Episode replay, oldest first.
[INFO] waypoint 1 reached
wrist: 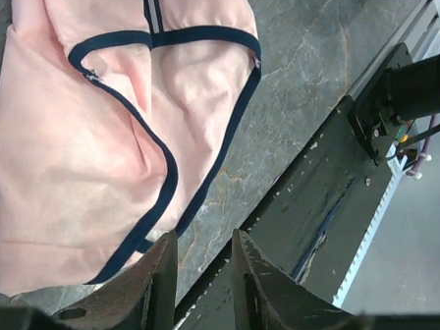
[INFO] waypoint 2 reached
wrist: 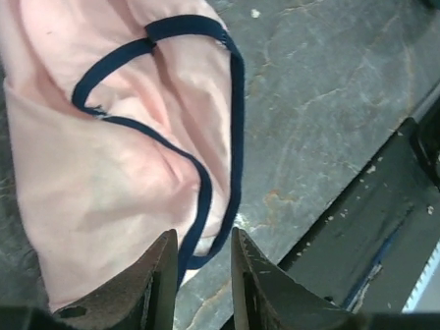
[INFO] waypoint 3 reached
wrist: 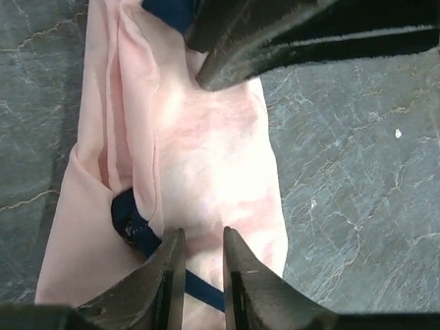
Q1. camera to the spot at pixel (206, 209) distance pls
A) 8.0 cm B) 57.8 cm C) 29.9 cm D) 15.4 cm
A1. D)

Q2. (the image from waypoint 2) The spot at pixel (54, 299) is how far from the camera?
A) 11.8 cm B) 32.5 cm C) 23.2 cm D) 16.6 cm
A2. D)

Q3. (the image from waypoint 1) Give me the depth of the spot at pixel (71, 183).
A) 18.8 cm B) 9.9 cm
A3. A)

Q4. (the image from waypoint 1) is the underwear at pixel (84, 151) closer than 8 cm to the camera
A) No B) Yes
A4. A)

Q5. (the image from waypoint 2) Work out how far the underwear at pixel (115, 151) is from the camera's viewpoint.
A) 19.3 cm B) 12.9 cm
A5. A)

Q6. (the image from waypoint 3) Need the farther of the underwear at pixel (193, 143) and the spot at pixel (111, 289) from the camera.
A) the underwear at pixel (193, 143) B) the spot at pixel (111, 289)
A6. A)

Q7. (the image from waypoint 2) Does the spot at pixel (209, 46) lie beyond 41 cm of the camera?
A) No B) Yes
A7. A)

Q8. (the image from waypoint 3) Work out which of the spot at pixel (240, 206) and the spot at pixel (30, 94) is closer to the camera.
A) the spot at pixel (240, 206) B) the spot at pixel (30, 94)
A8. B)

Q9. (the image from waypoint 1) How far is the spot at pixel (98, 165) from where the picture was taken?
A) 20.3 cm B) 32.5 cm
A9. A)

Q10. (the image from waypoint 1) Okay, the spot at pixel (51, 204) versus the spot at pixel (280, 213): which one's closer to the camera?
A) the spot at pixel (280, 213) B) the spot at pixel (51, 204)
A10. B)

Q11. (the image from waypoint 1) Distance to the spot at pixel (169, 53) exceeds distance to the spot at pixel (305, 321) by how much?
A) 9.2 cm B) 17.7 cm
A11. B)

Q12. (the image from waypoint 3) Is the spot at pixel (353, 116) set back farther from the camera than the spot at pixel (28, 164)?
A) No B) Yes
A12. B)

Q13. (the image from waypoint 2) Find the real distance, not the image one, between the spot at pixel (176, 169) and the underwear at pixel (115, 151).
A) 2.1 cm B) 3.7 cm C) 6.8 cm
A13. B)

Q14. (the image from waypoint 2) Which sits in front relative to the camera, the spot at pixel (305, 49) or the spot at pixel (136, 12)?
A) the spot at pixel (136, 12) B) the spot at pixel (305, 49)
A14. A)

